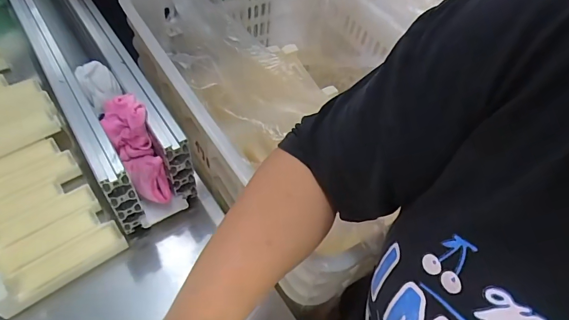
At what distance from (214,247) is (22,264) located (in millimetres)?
292

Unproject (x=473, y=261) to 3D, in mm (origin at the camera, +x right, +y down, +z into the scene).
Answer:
(97, 52, 199)

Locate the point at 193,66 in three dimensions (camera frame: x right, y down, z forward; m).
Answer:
(-0.155, -0.159, 0.658)

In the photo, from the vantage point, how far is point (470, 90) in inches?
8.09

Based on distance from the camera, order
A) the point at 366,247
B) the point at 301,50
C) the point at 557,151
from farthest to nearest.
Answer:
the point at 301,50 → the point at 366,247 → the point at 557,151

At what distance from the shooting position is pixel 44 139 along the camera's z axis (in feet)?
1.804

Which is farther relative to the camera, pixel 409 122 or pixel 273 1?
pixel 273 1

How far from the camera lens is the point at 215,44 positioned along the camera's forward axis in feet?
2.030

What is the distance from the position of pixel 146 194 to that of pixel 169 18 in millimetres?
336

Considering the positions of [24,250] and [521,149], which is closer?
[521,149]

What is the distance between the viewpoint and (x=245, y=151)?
695mm

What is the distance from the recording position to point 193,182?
20.04 inches

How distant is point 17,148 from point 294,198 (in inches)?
17.82

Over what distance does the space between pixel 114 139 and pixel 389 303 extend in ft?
1.211

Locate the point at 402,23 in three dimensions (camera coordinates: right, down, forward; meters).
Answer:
(0.196, -0.228, 0.643)

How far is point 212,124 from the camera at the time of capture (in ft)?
1.469

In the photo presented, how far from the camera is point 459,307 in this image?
20.4cm

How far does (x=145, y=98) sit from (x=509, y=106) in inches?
15.86

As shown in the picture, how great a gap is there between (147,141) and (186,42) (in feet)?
0.805

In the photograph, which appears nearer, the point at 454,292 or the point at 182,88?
the point at 454,292

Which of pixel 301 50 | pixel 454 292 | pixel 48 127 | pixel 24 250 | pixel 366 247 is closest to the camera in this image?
pixel 454 292

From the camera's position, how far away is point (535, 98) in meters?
0.176

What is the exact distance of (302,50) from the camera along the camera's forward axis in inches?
34.32
